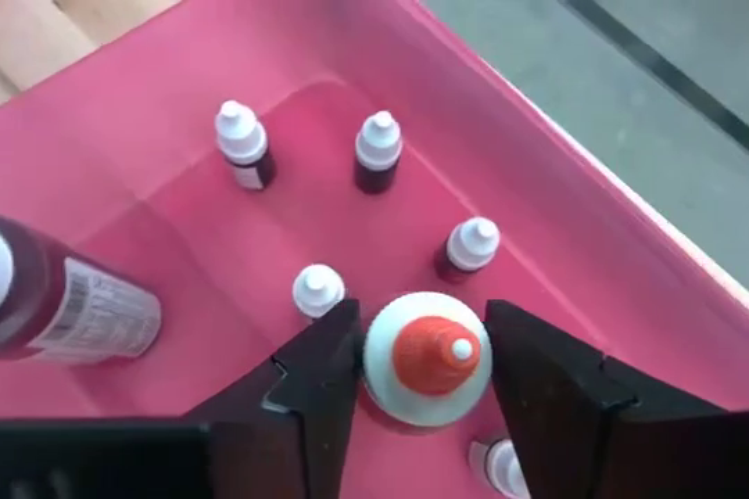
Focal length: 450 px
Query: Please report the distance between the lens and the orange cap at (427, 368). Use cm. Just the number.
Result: 8.8
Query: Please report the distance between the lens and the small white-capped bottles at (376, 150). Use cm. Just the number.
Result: 16.9
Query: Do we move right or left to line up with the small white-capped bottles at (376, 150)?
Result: left
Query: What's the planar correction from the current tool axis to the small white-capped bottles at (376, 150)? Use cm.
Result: left: 1.5 and up: 3.0
